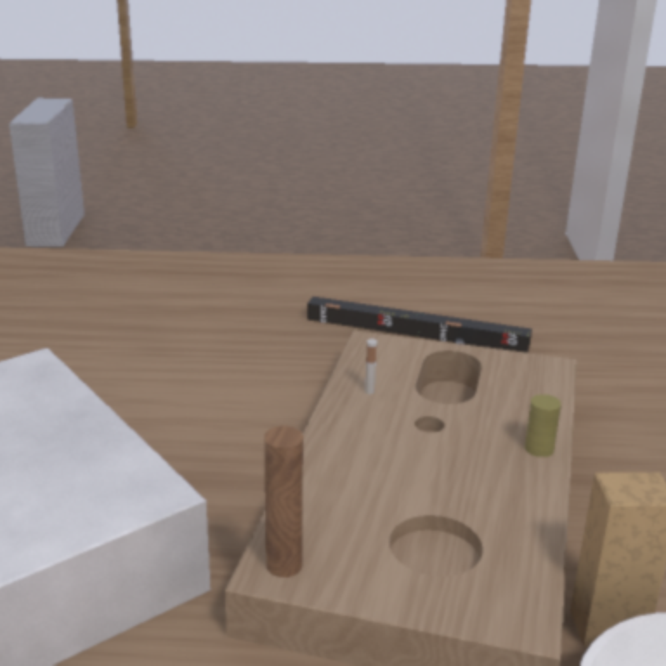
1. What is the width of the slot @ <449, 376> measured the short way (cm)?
3 cm
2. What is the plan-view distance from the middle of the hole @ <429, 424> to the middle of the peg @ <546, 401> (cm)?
5 cm
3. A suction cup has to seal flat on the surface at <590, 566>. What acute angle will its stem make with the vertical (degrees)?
89 deg
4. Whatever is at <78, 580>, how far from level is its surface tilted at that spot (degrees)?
90 deg
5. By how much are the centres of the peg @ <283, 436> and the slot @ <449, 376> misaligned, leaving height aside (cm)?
16 cm
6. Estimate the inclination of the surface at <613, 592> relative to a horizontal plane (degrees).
90 deg
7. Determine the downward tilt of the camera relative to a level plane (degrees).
28 deg
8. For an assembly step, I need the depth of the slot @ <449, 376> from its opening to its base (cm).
2 cm
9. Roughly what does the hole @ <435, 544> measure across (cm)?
4 cm
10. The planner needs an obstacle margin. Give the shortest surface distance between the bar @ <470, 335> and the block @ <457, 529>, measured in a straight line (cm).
4 cm
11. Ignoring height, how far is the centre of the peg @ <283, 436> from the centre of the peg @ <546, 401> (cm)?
14 cm
